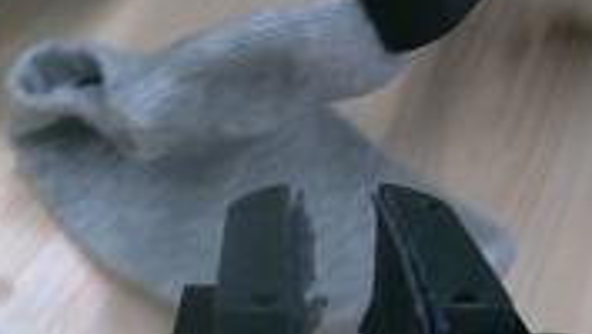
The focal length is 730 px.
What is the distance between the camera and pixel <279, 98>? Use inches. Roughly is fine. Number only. 5
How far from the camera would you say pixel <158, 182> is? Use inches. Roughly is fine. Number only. 6
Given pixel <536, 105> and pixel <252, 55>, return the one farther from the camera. pixel <536, 105>
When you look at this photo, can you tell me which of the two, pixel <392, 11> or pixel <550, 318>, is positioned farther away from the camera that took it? pixel <550, 318>
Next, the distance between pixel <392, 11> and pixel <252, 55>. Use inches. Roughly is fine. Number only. 1
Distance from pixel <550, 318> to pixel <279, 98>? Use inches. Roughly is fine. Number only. 4
